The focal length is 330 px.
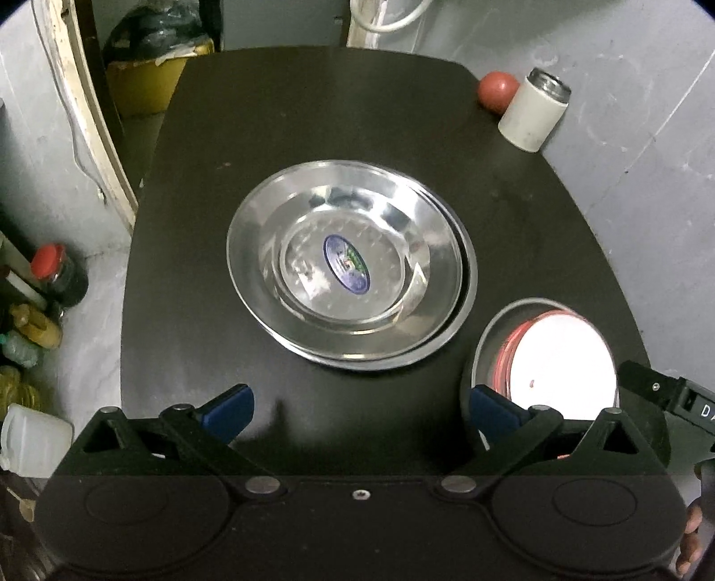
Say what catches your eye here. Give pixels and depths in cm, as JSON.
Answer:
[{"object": "steel bowl", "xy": [487, 340], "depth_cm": 17.8}, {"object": "red ball", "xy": [496, 91], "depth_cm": 35.6}, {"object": "steel lid", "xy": [549, 86], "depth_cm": 28.6}, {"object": "dark table", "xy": [313, 120], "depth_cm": 31.3}]

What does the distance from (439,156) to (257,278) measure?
238 millimetres

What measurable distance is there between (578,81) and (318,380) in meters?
0.45

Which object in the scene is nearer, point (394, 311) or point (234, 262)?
point (234, 262)

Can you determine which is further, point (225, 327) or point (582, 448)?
point (225, 327)

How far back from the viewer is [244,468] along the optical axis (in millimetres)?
67

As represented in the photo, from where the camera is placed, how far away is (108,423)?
0.08 meters

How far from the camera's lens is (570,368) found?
0.16 meters

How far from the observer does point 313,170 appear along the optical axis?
235mm

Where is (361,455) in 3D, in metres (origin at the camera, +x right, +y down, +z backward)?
(0.000, 0.089, -0.186)

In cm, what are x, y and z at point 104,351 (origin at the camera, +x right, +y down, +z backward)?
(-83.7, 14.7, -84.8)

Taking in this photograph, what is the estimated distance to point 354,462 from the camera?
184mm

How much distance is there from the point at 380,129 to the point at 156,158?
23.6 centimetres

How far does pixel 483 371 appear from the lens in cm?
17.3

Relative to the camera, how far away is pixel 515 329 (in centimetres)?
17.7

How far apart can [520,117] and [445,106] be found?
0.333 feet

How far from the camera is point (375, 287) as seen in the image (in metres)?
0.23

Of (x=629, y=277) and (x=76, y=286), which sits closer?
(x=629, y=277)
